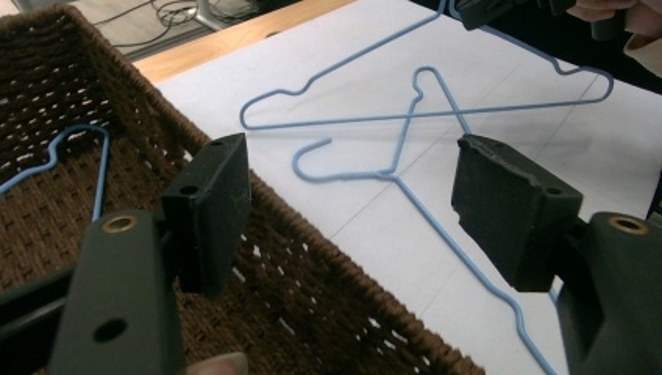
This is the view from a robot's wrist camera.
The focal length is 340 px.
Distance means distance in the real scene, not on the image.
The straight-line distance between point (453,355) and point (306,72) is 39.5 cm.
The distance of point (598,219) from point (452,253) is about 22.0 cm.
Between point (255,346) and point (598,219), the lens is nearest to point (598,219).
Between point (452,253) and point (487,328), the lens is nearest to point (487,328).
